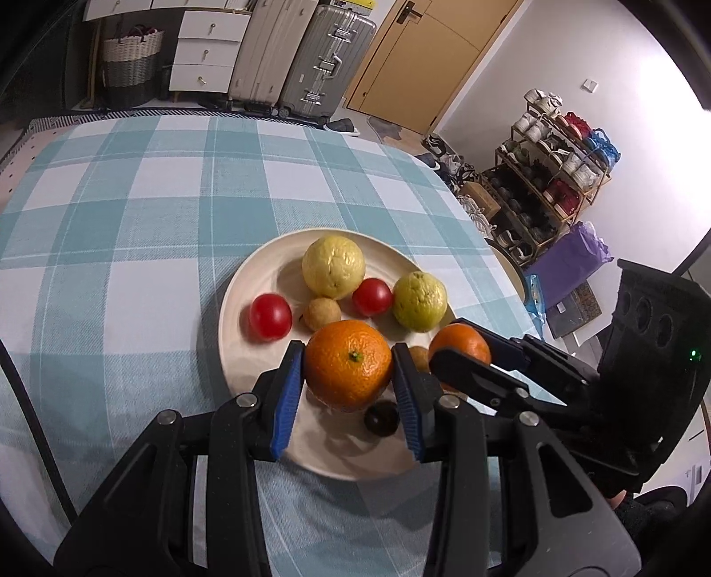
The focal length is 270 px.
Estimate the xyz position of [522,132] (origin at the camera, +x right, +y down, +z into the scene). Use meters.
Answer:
(1.340, -1.131, 1.567)

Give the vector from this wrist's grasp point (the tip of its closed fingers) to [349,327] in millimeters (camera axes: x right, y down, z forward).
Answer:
(0, -11, 3)

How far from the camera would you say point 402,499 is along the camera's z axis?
0.580ft

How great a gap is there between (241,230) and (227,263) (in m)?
0.048

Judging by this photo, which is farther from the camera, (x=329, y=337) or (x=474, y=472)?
(x=329, y=337)

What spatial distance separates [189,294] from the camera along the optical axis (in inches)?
8.22

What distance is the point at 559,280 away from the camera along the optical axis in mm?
1422

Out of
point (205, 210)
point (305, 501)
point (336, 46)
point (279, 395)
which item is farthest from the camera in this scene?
point (336, 46)

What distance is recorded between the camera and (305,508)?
148 millimetres

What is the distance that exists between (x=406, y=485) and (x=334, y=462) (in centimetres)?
7.8

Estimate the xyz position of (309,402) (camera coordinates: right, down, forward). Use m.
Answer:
(-0.031, 0.098, 0.199)

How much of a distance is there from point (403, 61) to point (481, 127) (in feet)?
3.580

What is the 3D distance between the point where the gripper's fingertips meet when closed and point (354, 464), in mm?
118

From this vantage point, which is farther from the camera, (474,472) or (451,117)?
(451,117)

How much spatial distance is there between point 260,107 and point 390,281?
1.851 metres

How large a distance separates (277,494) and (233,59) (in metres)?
1.963

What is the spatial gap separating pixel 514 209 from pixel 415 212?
1.746 meters

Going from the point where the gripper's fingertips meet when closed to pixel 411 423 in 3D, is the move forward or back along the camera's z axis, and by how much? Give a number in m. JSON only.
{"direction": "back", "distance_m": 0.052}

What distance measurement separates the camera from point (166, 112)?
4.034ft

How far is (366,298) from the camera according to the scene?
0.252 m

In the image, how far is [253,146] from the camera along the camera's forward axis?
0.369 metres

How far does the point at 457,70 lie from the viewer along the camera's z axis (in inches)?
88.88

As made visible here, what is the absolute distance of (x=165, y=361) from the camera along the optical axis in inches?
6.67

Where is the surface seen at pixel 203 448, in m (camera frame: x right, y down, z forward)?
(-0.043, 0.051, 0.062)

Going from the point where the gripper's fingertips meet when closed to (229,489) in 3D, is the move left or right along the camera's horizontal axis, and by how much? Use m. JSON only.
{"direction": "left", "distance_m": 0.026}

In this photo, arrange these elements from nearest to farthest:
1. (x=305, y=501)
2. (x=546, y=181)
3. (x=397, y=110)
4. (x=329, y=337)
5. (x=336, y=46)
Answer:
1. (x=329, y=337)
2. (x=305, y=501)
3. (x=336, y=46)
4. (x=546, y=181)
5. (x=397, y=110)
